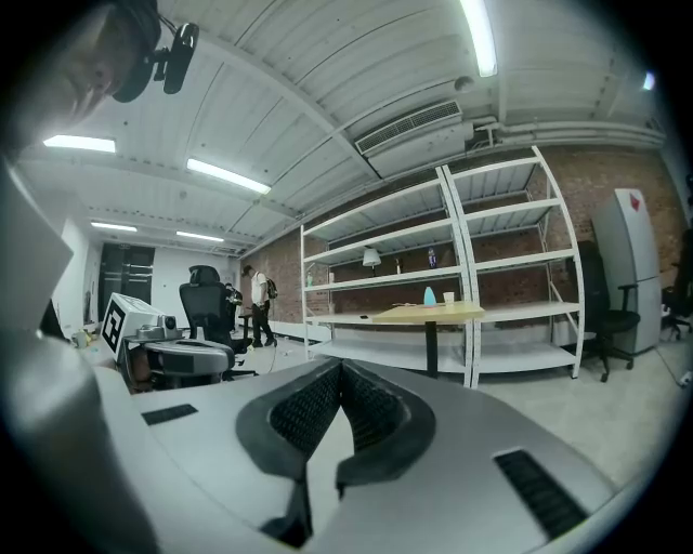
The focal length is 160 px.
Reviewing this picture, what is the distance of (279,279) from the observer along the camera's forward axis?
387.7 centimetres

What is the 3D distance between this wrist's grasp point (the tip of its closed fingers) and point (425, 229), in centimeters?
154.0

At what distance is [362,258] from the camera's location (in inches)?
96.33

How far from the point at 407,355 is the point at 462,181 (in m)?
1.851

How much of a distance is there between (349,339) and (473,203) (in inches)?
99.28

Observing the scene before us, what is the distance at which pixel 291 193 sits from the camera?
286.8 centimetres

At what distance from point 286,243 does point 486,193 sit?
380.5 centimetres

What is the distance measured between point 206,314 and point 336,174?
262.1 centimetres

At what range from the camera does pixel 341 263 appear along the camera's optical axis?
8.889 ft

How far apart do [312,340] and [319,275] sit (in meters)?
1.244

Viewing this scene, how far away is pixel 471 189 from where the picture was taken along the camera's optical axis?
1338 millimetres

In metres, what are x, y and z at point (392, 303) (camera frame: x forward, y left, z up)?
(2.166, -0.681, -0.335)

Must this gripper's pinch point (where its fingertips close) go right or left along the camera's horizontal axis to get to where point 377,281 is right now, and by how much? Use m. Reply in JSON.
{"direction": "right", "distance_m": 0.355}

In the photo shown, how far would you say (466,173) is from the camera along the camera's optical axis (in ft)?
3.634

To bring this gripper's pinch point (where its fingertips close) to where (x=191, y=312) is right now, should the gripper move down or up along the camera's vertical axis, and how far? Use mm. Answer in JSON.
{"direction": "down", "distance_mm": 226}

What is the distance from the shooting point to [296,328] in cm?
336.6

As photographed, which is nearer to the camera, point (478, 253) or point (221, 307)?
point (221, 307)

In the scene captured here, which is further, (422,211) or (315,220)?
(315,220)

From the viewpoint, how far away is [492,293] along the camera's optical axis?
142.5 cm

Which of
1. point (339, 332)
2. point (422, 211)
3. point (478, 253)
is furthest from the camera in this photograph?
point (339, 332)

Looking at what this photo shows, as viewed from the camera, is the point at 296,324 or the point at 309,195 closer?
the point at 309,195

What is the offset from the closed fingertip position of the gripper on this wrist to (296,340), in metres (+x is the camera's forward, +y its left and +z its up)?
(3.242, 0.974, -1.263)

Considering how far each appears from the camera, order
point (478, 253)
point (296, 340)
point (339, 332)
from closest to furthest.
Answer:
1. point (478, 253)
2. point (339, 332)
3. point (296, 340)

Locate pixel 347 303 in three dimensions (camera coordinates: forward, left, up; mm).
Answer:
(2638, -79, -399)

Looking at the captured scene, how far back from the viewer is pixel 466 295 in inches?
44.09

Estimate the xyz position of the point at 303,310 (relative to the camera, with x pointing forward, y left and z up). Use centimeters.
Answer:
(227.8, 54.2, -44.1)

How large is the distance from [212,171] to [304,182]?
4.871 feet
